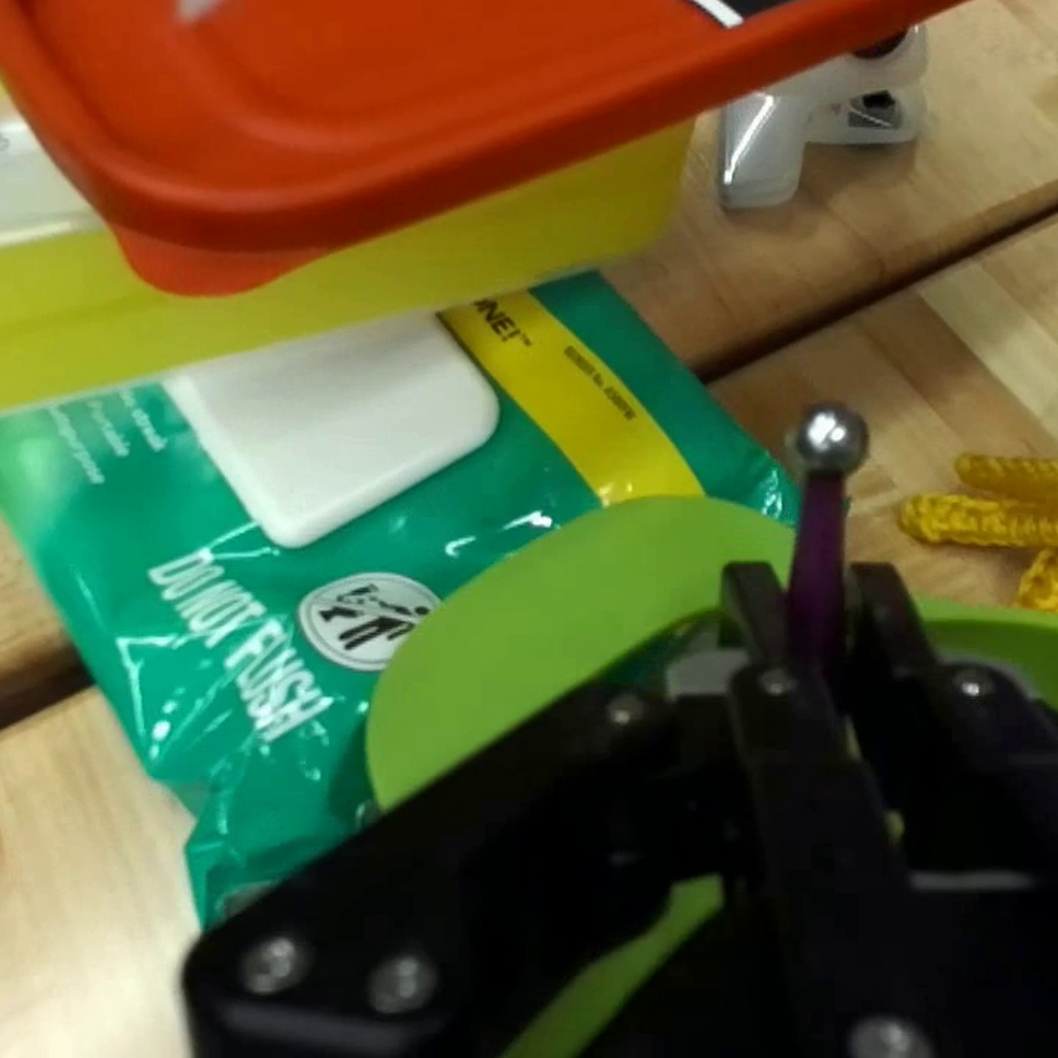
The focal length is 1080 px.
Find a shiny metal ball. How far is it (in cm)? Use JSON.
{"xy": [829, 443], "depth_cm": 15.3}
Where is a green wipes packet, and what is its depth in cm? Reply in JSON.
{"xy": [234, 629], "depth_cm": 22.0}
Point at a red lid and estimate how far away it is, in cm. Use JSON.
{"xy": [274, 127], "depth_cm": 18.1}
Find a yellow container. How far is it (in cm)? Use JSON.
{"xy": [52, 328], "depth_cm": 20.6}
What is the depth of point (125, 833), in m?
0.237
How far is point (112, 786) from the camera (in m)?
0.241
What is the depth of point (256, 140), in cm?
17.7
